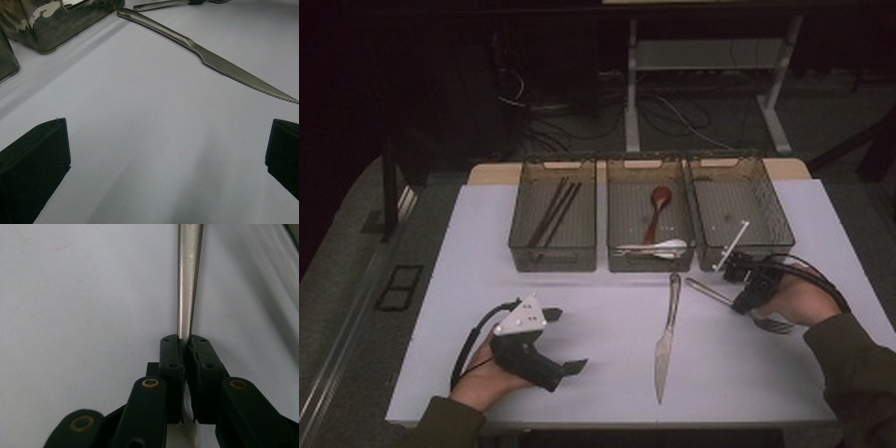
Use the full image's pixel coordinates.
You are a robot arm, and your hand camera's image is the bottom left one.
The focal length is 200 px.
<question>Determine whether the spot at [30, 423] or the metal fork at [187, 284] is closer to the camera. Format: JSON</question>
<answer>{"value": "metal fork at [187, 284]"}</answer>
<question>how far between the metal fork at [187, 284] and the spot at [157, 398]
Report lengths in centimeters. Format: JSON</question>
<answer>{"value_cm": 5.5}</answer>
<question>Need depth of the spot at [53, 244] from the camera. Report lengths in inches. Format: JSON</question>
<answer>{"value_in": 4.0}</answer>
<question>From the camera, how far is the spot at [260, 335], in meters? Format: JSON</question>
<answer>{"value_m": 0.104}</answer>
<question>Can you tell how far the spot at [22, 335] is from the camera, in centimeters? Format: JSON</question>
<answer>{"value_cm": 11.0}</answer>
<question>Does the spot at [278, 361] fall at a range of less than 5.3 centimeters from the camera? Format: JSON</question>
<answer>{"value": false}</answer>
